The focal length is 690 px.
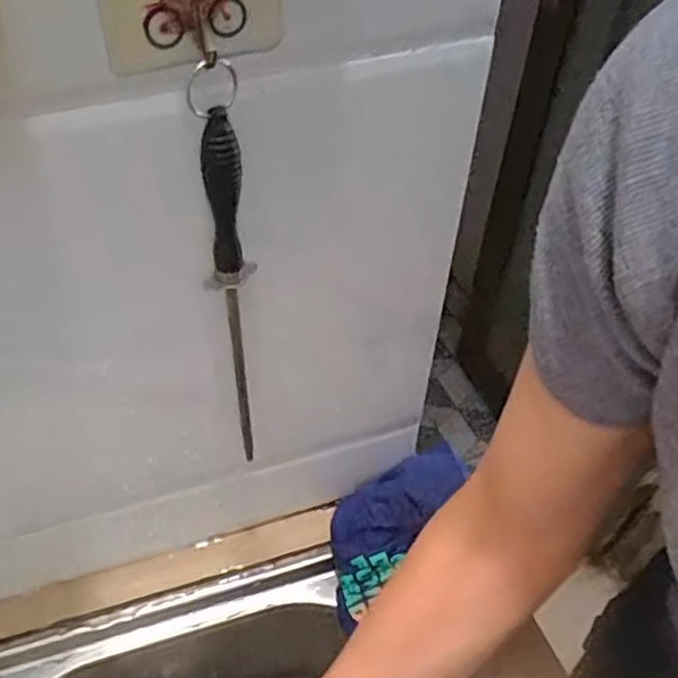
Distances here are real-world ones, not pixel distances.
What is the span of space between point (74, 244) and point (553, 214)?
8.64 inches

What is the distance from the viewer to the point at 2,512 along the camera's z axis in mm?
451

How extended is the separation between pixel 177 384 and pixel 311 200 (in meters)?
0.15

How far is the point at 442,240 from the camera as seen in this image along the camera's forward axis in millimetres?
424

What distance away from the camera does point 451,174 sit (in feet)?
1.29

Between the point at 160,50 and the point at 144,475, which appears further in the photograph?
the point at 144,475

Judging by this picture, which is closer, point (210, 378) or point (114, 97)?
point (114, 97)

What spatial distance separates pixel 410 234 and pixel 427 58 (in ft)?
0.34

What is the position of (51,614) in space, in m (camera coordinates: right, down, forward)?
(-0.223, 0.214, 0.514)

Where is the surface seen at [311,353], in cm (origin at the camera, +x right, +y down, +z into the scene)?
(-1.9, 1.0, 44.9)

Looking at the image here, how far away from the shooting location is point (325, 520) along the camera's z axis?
58.2 centimetres

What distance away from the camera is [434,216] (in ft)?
1.35

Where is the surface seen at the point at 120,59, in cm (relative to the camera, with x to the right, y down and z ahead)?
(-9.0, -11.5, 27.9)

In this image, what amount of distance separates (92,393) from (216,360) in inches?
3.06

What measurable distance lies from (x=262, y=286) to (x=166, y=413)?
0.11 meters

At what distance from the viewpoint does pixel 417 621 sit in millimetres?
425

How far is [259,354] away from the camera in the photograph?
432 mm

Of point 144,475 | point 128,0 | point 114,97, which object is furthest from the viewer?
point 144,475

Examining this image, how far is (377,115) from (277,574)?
0.37m

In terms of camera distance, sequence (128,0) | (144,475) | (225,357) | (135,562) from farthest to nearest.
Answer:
(135,562), (144,475), (225,357), (128,0)

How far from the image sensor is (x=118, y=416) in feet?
1.41

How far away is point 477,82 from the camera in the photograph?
0.36 metres

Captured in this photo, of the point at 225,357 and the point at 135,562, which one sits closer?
the point at 225,357
